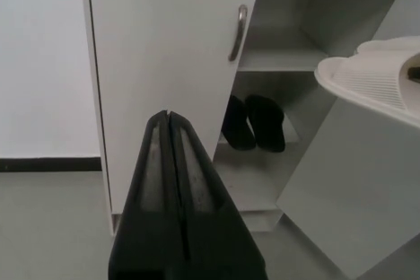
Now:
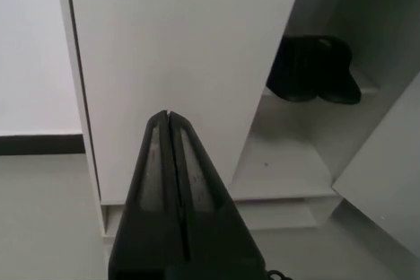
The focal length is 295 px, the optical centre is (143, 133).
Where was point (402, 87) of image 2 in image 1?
[310, 143]
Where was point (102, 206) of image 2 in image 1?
[112, 215]
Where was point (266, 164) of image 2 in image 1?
[230, 185]
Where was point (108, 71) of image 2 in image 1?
[123, 140]
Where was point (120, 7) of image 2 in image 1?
[132, 112]
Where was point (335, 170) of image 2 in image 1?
[278, 192]
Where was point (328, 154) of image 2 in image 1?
[275, 179]
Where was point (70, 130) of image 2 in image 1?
[87, 154]
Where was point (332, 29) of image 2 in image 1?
[279, 91]
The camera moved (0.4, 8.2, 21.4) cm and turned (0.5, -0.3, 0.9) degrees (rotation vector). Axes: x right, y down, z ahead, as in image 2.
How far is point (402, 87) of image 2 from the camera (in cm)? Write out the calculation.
In image 1: (310, 143)
Lens distortion: too large to triangulate
Depth ≈ 38.7 cm
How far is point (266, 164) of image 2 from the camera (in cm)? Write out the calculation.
In image 1: (230, 185)
Lens distortion: small
With the camera's turn undone = (230, 185) rotated by (-0.5, 0.3, -0.9) degrees = (233, 186)
Parallax in x = 233 − 266 = -33 px
Pixels from centre = 233 − 143 = 90 px
Depth = (focal length × move right − pixels from centre × move ahead) / parallax = (295 × 0.4 − 90 × 21.4) / (-33) = (118 − 1926) / (-33) = -1808 / (-33) = 54.8 cm
